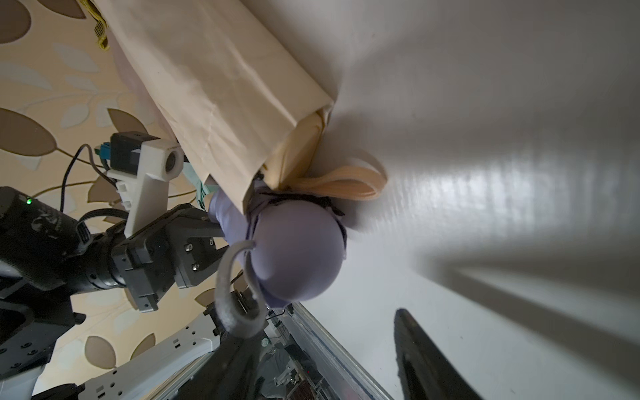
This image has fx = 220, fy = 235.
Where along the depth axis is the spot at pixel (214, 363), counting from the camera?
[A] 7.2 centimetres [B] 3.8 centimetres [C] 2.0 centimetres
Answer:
A
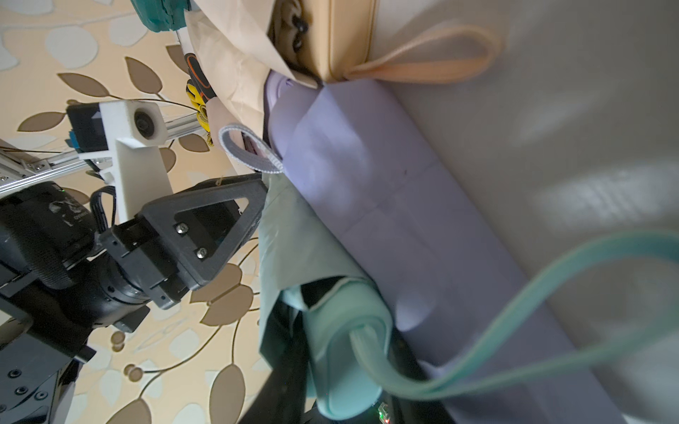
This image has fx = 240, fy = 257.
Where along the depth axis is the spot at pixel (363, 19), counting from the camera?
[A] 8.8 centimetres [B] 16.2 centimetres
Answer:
A
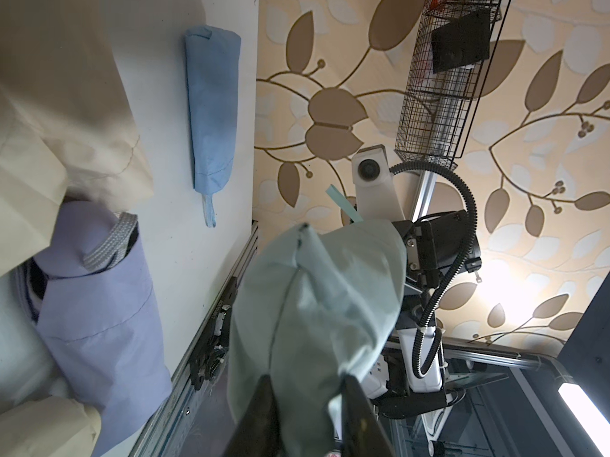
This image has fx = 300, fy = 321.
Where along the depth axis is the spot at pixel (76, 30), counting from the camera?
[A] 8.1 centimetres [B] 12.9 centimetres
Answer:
B
